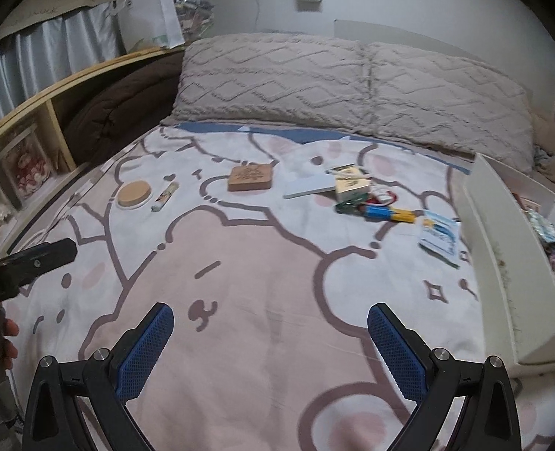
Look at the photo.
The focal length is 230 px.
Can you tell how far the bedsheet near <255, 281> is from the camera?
242 millimetres
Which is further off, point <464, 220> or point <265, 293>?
point <464, 220>
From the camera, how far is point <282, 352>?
180 millimetres
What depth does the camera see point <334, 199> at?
341 millimetres
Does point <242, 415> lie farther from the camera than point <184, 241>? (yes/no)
no
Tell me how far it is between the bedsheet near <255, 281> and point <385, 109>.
642 millimetres
